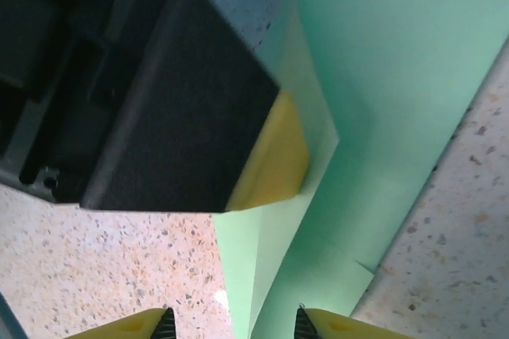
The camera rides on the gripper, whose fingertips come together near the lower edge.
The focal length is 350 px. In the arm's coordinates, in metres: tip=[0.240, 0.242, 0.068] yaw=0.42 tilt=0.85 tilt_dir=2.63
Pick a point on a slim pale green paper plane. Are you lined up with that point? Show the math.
Slim pale green paper plane: pixel (402, 59)
Where the gripper would land if lowered vertically: (320, 302)
Error right in the picture ≈ 0.040 m
Error up in the picture ≈ 0.092 m
Picture right, in the arm's axes = (cos(yaw), sin(yaw)) = (cos(0.42), sin(0.42)) = (0.913, 0.408)
Picture up, in the arm's axes = (-sin(yaw), cos(yaw)) = (-0.408, 0.913)
Move = error right × picture right + error up × picture up = 0.040 × (0.913, 0.408) + 0.092 × (-0.408, 0.913) = (-0.001, 0.100) m
Goal = tip + move = (0.240, 0.242) + (-0.001, 0.100) = (0.239, 0.342) m
Distance to move = √((-0.001)² + 0.100²) = 0.100 m
Lined up (within 0.02 m)? 0.100 ≥ 0.02, so no
